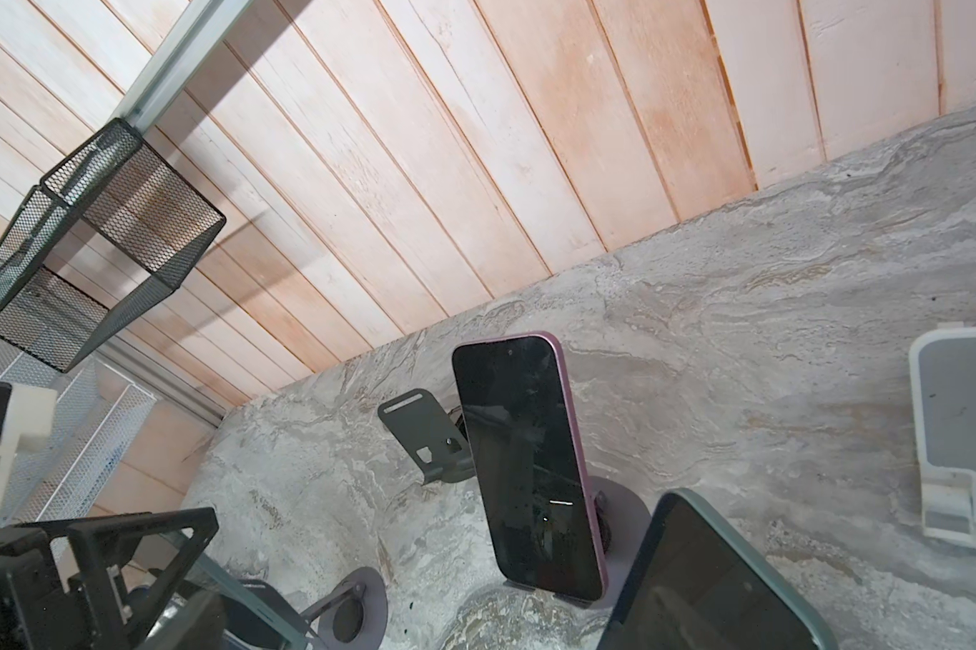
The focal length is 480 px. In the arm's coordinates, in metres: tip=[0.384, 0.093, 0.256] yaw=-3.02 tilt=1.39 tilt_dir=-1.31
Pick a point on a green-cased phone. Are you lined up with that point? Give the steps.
Green-cased phone: at (705, 628)
Spot straight below the gripper: below the picture
Error right in the picture ≈ 0.046 m
Error up in the picture ≈ -0.010 m (measured in the arm's xy plane; from this camera angle, the point appears above the landing spot)
Picture right, in the arm's axes = (cos(yaw), sin(yaw)) = (cos(-3.02), sin(-3.02)) = (-0.993, -0.121)
Picture up, in the arm's axes = (-sin(yaw), cos(yaw)) = (0.121, -0.993)
Move = error right × picture right + error up × picture up = 0.046 × (-0.993, -0.121) + (-0.010) × (0.121, -0.993) = (-0.047, 0.004) m
Goal = tip + move = (0.384, 0.093) + (-0.047, 0.004) = (0.337, 0.097) m
Distance to move = √((-0.047)² + 0.004²) = 0.047 m
Lined up (within 0.02 m)? 0.047 ≥ 0.02, so no
